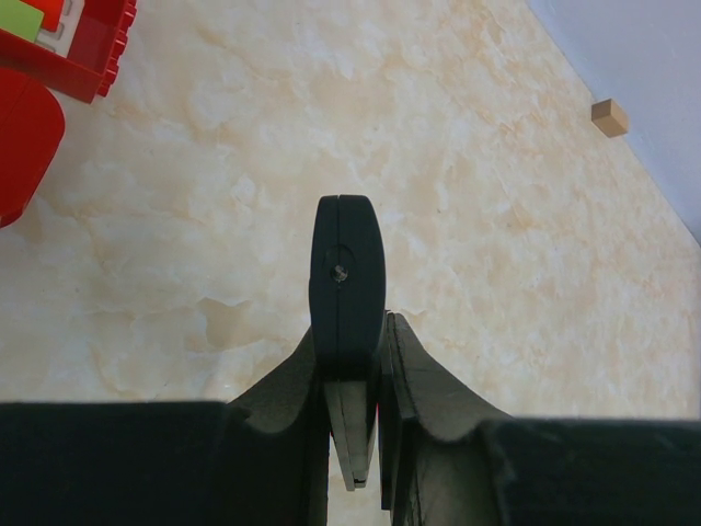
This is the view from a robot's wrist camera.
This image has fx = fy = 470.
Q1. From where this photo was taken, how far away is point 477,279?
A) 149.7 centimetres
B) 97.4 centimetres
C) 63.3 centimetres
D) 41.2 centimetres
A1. D

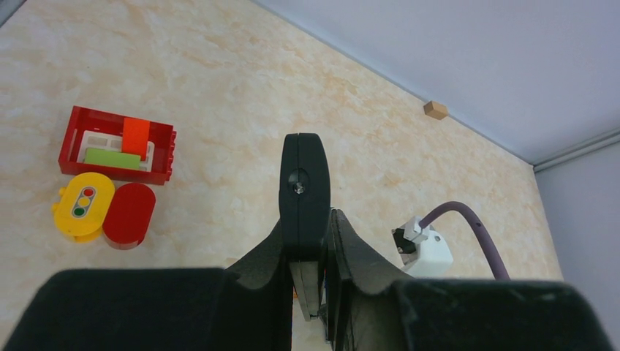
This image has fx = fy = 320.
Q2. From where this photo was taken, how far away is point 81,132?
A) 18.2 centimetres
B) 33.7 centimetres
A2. B

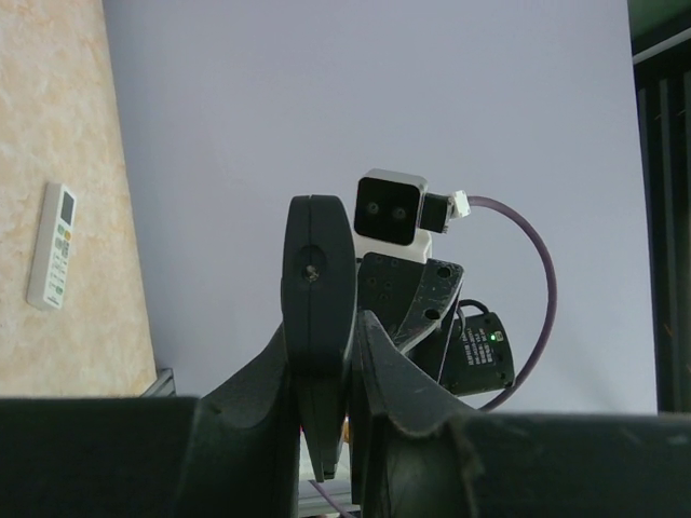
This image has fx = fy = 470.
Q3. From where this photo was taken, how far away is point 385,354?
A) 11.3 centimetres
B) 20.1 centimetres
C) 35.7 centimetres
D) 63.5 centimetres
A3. A

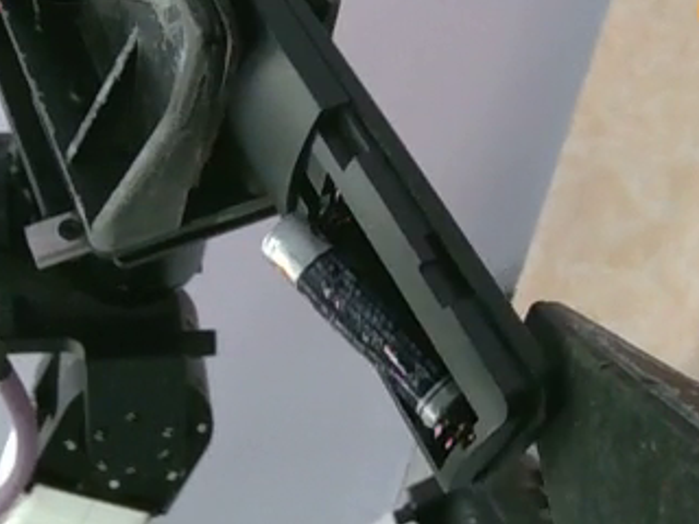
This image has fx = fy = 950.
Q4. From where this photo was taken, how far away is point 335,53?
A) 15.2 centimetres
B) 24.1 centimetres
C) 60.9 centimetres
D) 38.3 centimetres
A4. A

